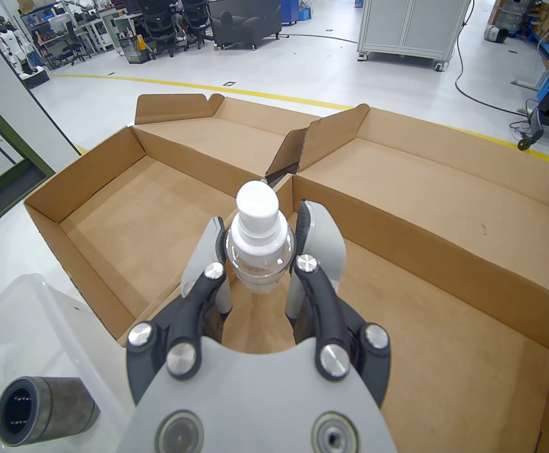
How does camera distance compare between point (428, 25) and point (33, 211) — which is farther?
point (428, 25)

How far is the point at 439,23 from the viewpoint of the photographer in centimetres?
146.2

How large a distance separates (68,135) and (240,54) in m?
2.351

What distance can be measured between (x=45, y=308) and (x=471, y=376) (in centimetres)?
36.6

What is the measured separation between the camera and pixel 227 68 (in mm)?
2460

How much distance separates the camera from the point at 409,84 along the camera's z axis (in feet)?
5.344

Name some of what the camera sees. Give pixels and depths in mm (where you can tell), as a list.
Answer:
- dark cylindrical bearing (46, 412)
- open cardboard box (429, 266): 196 mm
- white cap (258, 234): 89 mm
- clear plastic bin (30, 297)

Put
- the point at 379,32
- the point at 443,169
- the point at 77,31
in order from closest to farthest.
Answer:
the point at 443,169
the point at 379,32
the point at 77,31

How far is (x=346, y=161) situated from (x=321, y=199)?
0.259ft

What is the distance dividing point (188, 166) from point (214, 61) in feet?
10.683

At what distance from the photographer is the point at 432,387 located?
16.0 cm

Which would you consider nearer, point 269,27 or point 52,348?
point 52,348

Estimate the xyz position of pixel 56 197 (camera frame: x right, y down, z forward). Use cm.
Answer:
(-34.0, -3.8, 32.3)

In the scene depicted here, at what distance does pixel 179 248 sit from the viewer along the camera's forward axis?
278 millimetres

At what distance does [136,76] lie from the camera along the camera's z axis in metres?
2.935

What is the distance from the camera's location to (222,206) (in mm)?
309

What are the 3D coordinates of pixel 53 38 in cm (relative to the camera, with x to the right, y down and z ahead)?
(-449.7, -393.6, 383.4)

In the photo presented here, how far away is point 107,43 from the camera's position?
4.289 m
